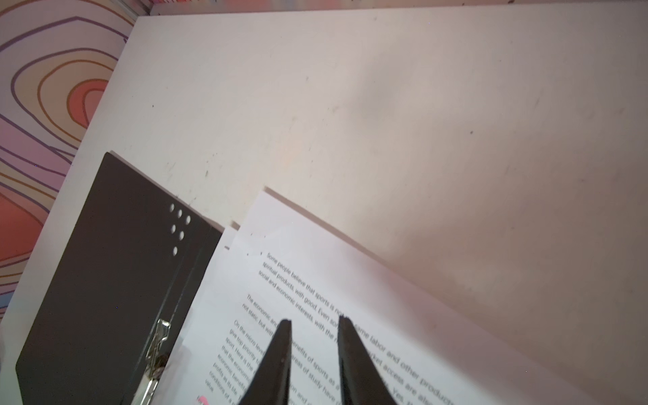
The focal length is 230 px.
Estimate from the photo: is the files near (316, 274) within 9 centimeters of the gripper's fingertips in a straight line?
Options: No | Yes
Yes
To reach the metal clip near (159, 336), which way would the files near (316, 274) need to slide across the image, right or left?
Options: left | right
left
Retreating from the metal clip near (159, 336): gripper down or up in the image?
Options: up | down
up
